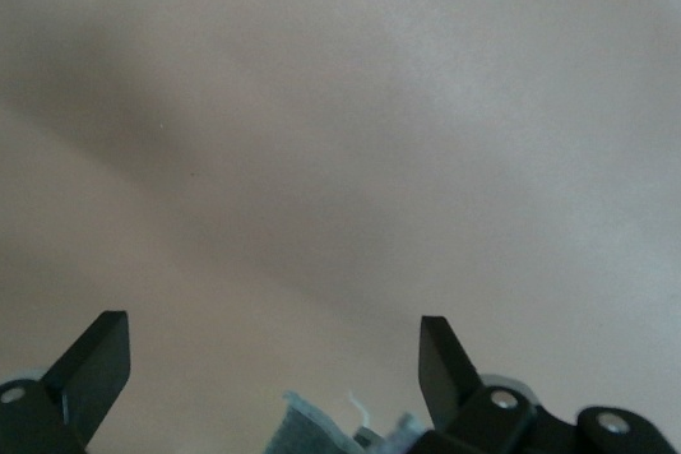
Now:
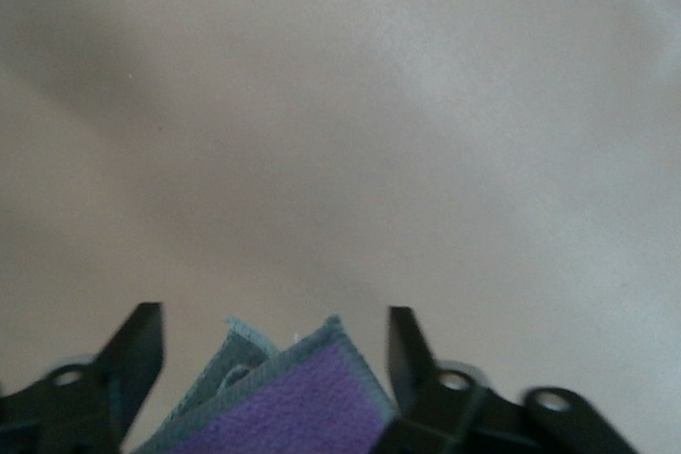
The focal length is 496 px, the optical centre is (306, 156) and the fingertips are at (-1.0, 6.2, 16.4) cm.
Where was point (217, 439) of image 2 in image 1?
out of view
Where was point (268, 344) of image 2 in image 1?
[331, 427]
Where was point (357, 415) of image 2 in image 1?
out of view
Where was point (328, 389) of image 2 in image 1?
out of view
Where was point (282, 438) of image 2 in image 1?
out of view
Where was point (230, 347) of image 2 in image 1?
[291, 425]
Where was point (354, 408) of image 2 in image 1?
out of view
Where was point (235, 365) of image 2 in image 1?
[298, 445]
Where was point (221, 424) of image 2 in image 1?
out of view
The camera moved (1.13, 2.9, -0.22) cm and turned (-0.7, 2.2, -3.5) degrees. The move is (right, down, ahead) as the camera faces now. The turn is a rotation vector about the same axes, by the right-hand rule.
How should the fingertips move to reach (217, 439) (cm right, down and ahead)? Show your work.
Match in image 1: out of view, so can't triangulate
Estimated depth ≈ 15.1 cm
Right of the camera = (x - centre x) * depth / focal length = (217 - 306) * 15.1 / 496 = -2.7 cm
Down from the camera = (y - centre y) * depth / focal length = (439 - 156) * 15.1 / 496 = 8.6 cm
Offset = (right, down, depth) - fingertips = (-2.7, 8.6, 15.1) - (-1.0, 6.2, 16.4) = (-1.7, 2.4, -1.3) cm
Between the fingers? no
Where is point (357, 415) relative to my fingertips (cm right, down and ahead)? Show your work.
Match in image 1: out of view, so can't triangulate
Estimated depth ≈ 14.7 cm
Right of the camera = (x - centre x) * depth / focal length = (357 - 306) * 14.7 / 496 = 1.5 cm
Down from the camera = (y - centre y) * depth / focal length = (415 - 156) * 14.7 / 496 = 7.7 cm
Offset = (right, down, depth) - fingertips = (1.5, 7.7, 14.7) - (-1.0, 6.2, 16.4) = (2.5, 1.5, -1.7) cm
Between the fingers? maybe
